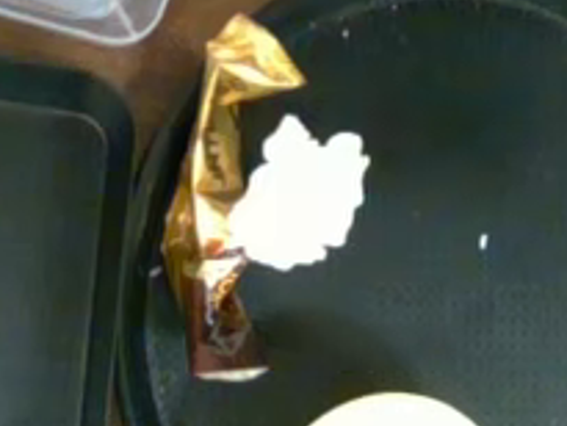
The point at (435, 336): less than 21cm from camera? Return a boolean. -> False
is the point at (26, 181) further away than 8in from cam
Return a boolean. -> True
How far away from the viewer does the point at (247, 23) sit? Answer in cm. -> Around 39.7cm
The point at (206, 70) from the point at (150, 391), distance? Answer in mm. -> Around 145mm
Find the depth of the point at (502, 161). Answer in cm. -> Around 46.2cm
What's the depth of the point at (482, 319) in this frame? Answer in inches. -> Around 17.7in
